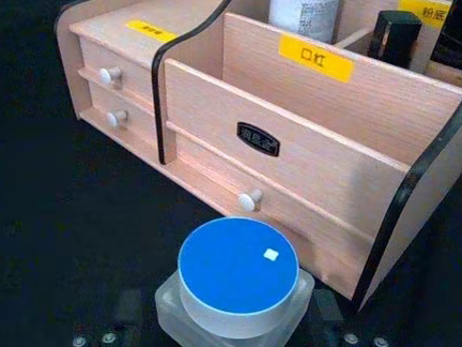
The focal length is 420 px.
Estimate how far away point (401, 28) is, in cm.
22.9
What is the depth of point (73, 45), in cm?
33.3
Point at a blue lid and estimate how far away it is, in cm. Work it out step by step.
Position in the image: (236, 260)
Endpoints: (179, 265), (297, 265)
Span in pixels = 297 − 179 = 118 px
Actual span ≈ 5.2 cm
Distance from the camera = focal length × actual span ÷ span in pixels = 420 × 5.2 ÷ 118 = 18.5 cm
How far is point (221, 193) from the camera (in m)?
0.291
